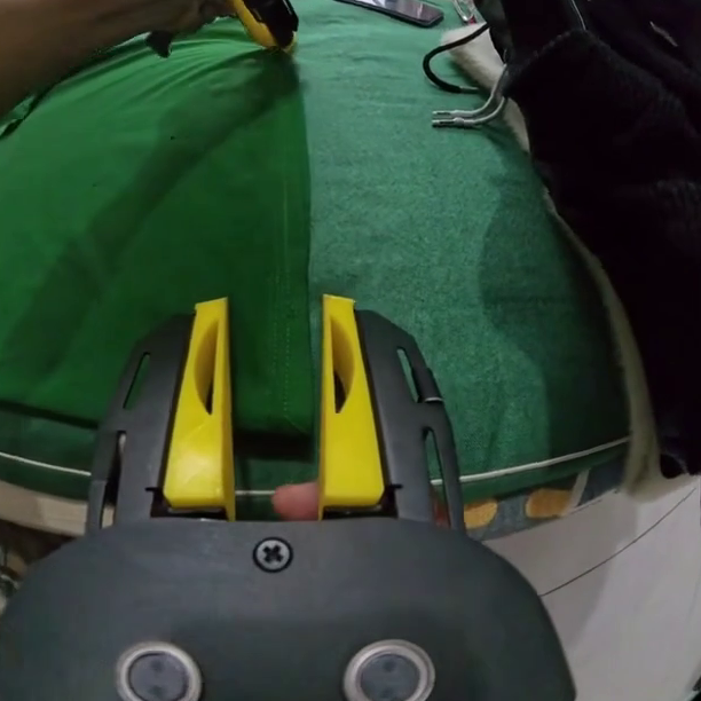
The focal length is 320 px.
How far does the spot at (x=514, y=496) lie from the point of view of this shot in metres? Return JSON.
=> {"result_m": 0.224}
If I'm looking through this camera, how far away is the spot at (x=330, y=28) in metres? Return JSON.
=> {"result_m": 0.398}
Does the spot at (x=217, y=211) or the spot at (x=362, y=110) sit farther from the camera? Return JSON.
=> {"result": "spot at (x=362, y=110)"}
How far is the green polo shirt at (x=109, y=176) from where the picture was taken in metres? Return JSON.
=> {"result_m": 0.260}
